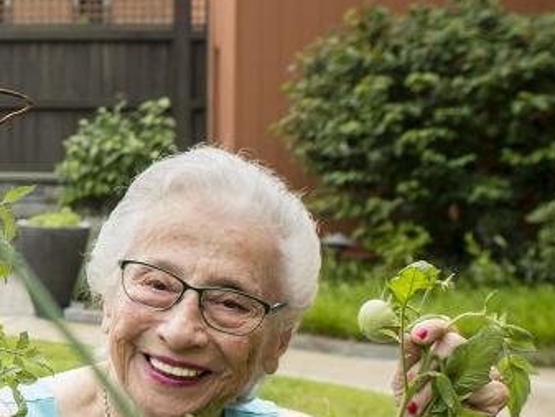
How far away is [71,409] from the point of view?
228 centimetres

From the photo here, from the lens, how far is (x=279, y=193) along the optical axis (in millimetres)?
2247

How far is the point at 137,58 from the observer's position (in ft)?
59.3

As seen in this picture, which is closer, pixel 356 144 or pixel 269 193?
pixel 269 193

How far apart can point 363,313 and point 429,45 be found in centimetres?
1174

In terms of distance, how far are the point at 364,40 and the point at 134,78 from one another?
528 centimetres

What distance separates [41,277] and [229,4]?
3.65 m

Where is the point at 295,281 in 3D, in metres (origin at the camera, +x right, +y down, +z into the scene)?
(0.03, 0.11, 2.26)

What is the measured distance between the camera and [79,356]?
1.24 ft

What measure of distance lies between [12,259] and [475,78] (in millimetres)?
12062

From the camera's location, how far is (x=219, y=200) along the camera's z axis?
2.21m

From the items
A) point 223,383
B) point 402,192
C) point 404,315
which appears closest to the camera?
point 404,315

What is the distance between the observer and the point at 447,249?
12.6m

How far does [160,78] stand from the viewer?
18009 mm

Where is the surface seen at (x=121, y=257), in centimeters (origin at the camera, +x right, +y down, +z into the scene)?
(-23, 7, 229)

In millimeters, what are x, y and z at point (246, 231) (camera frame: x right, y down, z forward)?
(-44, 32, 2193)

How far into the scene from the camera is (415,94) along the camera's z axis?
1288 cm

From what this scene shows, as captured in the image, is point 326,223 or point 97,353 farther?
point 326,223

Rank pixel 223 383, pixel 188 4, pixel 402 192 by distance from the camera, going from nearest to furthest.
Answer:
1. pixel 223 383
2. pixel 402 192
3. pixel 188 4

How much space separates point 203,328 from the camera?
213 cm

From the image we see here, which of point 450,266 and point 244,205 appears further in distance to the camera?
point 450,266

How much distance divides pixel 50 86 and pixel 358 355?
9029 mm

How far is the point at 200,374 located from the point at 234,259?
169 millimetres
